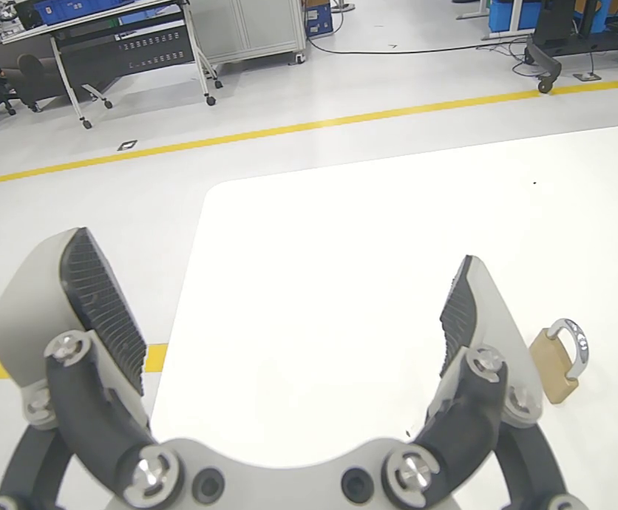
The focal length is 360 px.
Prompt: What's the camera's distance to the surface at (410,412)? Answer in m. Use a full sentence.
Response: Seen from the camera, the surface at (410,412) lies at a depth of 0.27m.

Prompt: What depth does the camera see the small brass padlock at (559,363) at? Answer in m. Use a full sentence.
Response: Measured from the camera, the small brass padlock at (559,363) is 0.25m away.

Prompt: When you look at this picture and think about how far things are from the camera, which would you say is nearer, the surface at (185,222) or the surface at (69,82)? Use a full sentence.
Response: Looking at the surface at (185,222) and the surface at (69,82), the camera sits closer to the surface at (185,222).

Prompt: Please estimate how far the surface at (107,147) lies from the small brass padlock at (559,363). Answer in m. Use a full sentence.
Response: The vector from the surface at (107,147) to the small brass padlock at (559,363) has a length of 2.77m.

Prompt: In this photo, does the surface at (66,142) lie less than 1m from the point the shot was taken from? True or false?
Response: False.

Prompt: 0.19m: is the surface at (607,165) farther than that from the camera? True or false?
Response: True.

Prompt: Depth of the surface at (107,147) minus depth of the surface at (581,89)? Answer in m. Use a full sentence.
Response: The depth offset of the surface at (107,147) relative to the surface at (581,89) is 0.42m.

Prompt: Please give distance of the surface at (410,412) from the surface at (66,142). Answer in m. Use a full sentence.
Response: Measured point to point, the surface at (410,412) and the surface at (66,142) are 3.14m apart.

